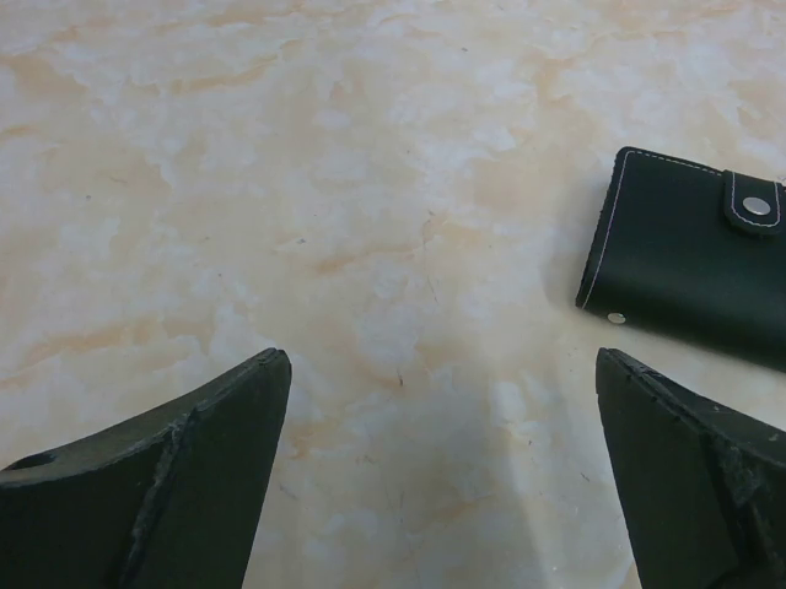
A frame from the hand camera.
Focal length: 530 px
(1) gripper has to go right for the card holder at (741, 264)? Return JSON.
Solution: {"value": true}
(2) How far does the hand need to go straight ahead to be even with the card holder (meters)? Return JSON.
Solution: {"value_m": 0.050}
